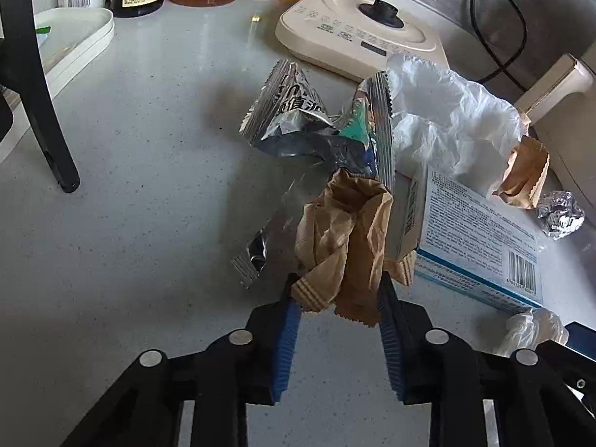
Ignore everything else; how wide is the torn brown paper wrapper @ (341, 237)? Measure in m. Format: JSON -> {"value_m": 0.032}
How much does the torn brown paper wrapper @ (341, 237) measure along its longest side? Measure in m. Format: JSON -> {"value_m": 0.050}
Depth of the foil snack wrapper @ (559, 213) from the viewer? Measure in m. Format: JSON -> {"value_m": 0.213}
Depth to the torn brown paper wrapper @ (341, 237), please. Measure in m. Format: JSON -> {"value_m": 0.103}
